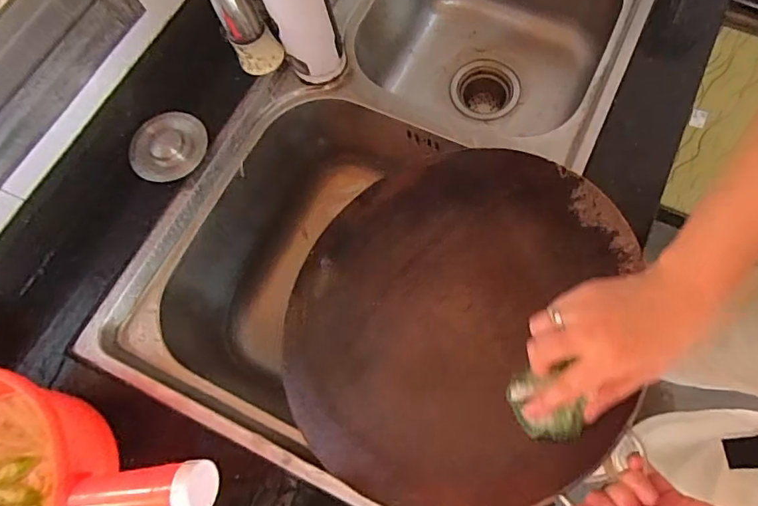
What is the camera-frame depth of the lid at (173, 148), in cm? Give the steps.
Edge pixels: (128, 148), (208, 148)
Actual span across the view ~ 8.9 cm
Apparent span = 208 - 128 = 80 px
Focal length ~ 520 px
Distance = focal length * actual span / apparent span = 520 * 8.9 / 80 = 57.9 cm
